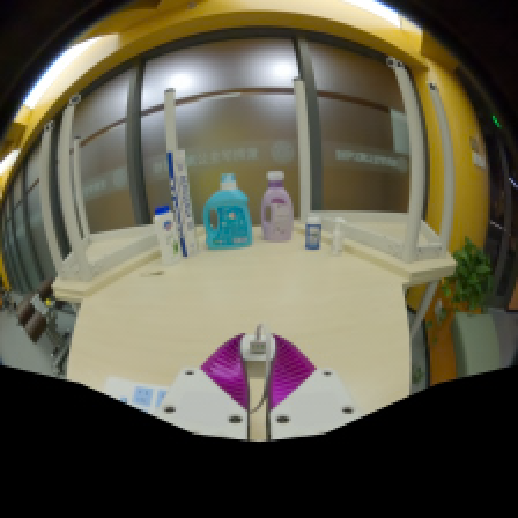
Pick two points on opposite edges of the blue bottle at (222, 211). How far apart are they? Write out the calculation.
True size ≈ 16.6 cm
Endpoints: (204, 211), (248, 211)
Apparent size = 248 - 204 = 44 px
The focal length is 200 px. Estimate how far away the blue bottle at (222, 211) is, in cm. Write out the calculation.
Depth = focal length · true size / apparent size = 200 · 16.6 / 44 = 75.5 cm
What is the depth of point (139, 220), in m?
1.02
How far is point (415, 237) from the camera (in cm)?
49.0
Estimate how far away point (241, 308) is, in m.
0.45
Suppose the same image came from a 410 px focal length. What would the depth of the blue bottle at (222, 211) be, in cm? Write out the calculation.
Depth = focal length · true size / apparent size = 410 · 16.6 / 44 = 154.7 cm
